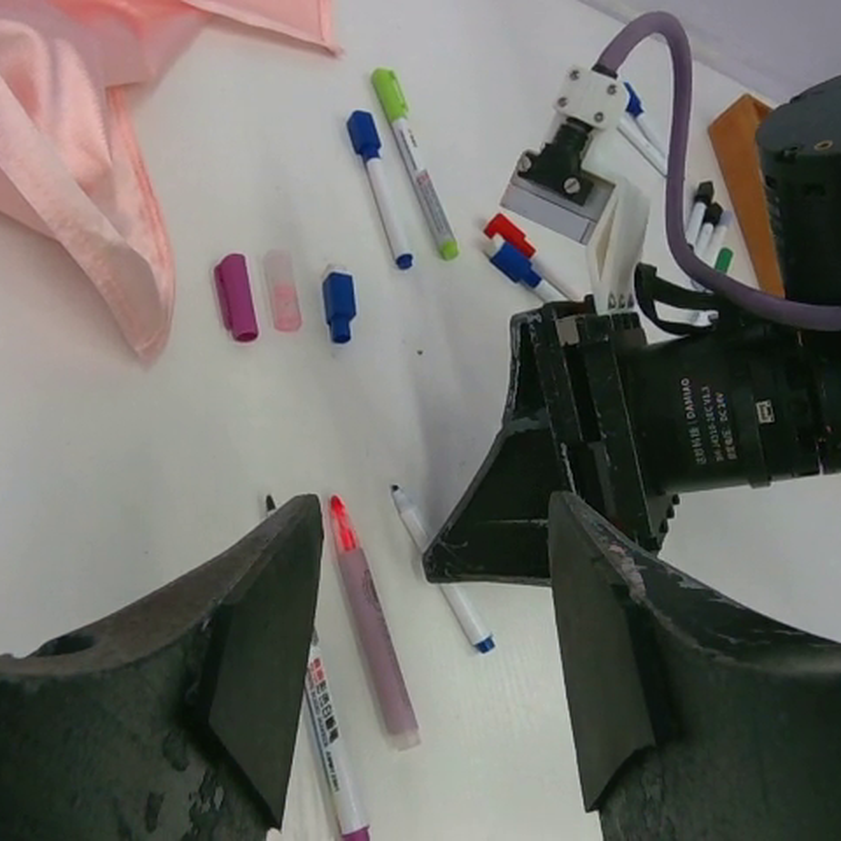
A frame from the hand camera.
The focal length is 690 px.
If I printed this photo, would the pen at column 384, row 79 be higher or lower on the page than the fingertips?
higher
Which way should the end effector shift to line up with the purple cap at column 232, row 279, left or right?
left
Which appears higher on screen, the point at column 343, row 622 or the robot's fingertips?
the robot's fingertips
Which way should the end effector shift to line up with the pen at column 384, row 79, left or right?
left
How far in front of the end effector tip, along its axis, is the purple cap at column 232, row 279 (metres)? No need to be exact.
~0.17 m
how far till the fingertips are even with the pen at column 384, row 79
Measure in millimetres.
~361 mm
